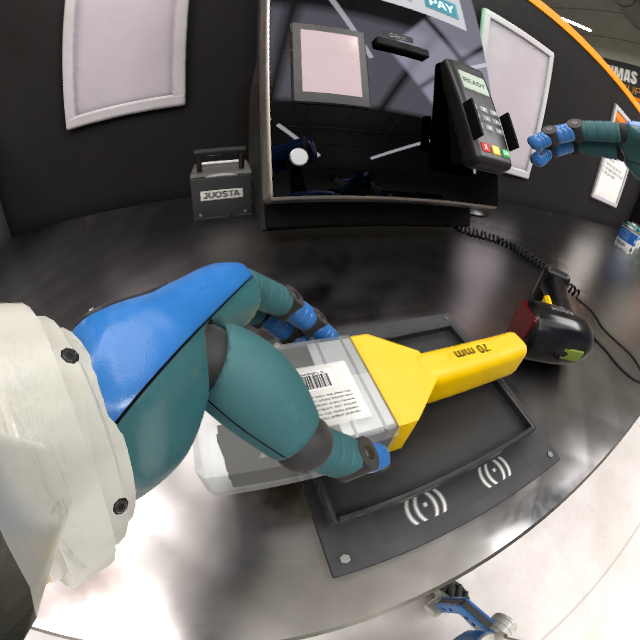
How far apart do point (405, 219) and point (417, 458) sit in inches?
14.88

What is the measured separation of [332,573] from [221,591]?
2.44 inches

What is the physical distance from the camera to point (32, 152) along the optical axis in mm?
372

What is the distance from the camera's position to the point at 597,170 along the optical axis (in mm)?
842

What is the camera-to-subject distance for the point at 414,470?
170mm

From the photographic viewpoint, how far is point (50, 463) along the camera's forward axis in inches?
1.06

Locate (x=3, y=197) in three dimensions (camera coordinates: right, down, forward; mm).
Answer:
(-727, -281, 389)

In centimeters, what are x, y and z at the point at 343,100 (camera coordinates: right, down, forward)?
(2.8, -26.5, 30.3)

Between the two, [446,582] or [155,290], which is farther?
[446,582]

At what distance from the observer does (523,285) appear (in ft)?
1.296

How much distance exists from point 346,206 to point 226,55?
406mm

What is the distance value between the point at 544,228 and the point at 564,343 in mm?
675

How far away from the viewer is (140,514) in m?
0.139

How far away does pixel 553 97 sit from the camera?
1.966ft

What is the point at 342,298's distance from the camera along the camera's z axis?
326mm

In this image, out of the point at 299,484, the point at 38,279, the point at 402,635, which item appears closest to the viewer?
the point at 299,484

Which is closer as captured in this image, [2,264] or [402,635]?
[2,264]

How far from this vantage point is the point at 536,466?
17.6 cm

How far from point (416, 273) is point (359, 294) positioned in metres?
0.101

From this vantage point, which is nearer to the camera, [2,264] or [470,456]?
[470,456]

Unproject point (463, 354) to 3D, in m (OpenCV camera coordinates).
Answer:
(0.097, 0.023, 0.191)

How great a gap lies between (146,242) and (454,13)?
0.637 meters

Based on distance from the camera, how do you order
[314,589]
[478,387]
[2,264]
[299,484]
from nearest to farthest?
[314,589], [299,484], [478,387], [2,264]
